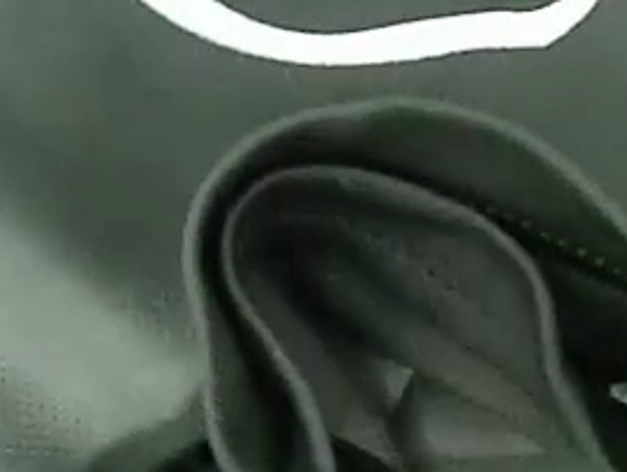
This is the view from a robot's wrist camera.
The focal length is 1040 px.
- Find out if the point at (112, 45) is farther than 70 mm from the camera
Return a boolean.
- True
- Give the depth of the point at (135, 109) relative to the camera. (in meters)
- It's roughly 0.130 m from the lens.
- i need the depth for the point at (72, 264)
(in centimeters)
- Somewhere near 13.5 cm.
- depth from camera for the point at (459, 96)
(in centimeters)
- About 13.4 cm from the camera.
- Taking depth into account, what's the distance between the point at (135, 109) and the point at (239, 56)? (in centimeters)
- Approximately 1.4 cm.
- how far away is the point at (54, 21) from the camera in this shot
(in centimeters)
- I'd estimate 12.4 cm.
